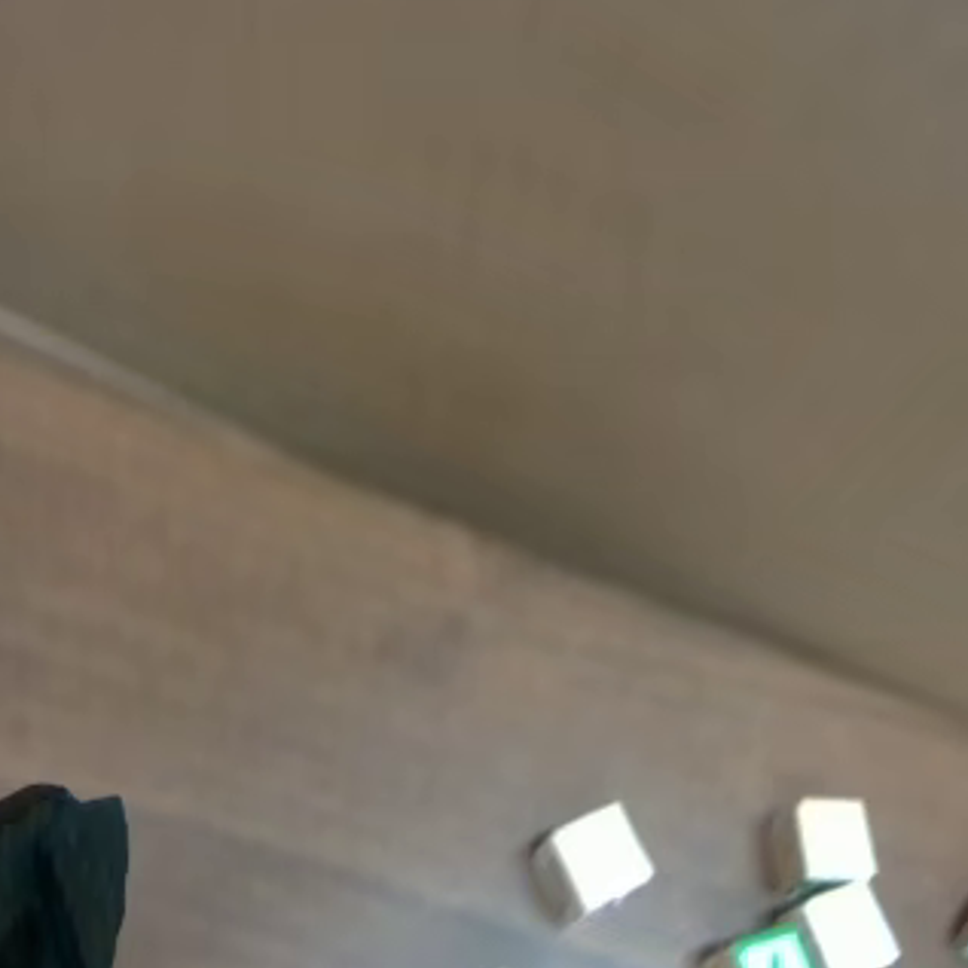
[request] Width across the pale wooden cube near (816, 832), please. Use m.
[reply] 0.041 m
